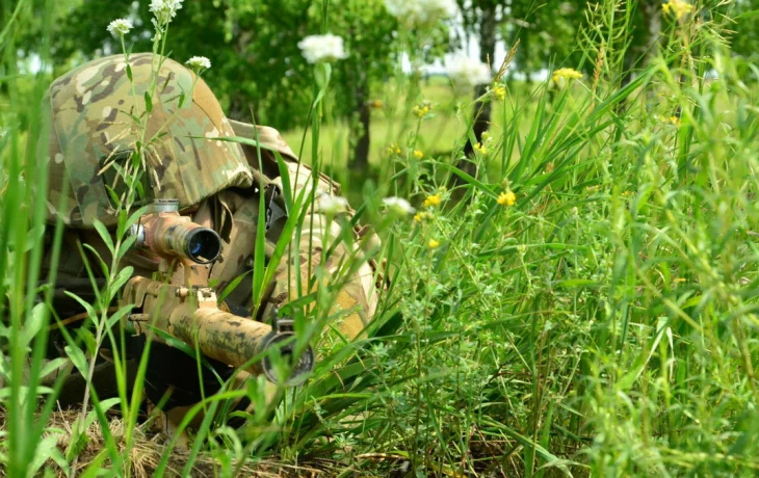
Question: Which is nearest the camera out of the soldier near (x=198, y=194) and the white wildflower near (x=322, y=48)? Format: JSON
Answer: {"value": "white wildflower"}

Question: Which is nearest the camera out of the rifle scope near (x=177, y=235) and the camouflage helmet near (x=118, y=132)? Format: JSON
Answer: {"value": "rifle scope"}

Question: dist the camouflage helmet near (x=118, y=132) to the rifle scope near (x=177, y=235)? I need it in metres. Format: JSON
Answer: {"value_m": 0.35}

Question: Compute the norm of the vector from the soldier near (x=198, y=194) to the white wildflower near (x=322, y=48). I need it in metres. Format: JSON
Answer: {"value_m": 0.78}

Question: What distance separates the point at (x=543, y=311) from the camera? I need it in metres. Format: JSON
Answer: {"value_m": 1.54}

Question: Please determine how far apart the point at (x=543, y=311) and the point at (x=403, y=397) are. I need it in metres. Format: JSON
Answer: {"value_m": 0.19}

